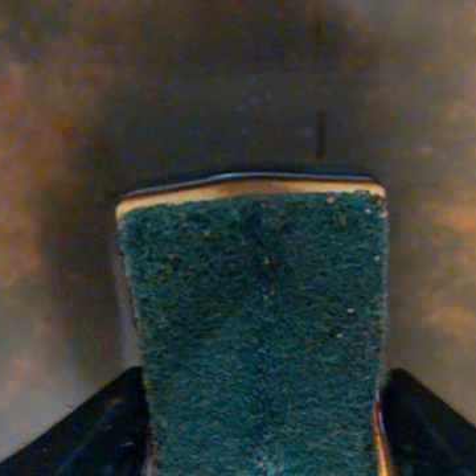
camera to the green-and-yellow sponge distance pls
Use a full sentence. Looking through the camera, the green-and-yellow sponge is about 3.1 inches away.
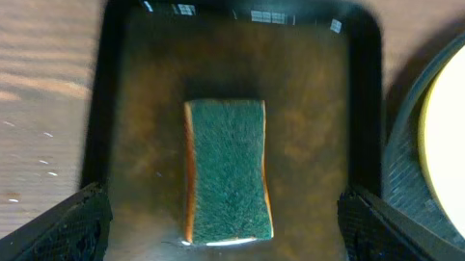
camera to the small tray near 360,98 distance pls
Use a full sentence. Looking through the camera, the small tray near 360,98 is about 8.9 inches away.
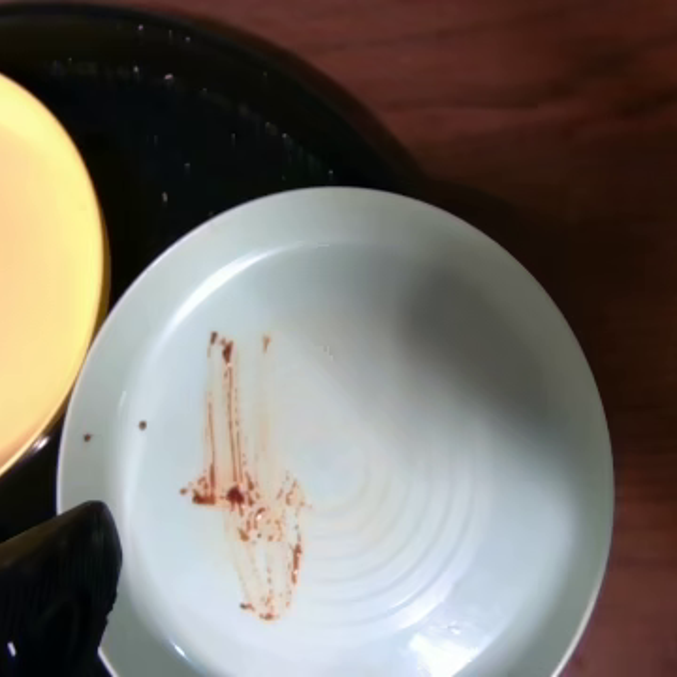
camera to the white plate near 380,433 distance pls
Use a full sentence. Looking through the camera, the white plate near 380,433 is about 8.6 inches away.
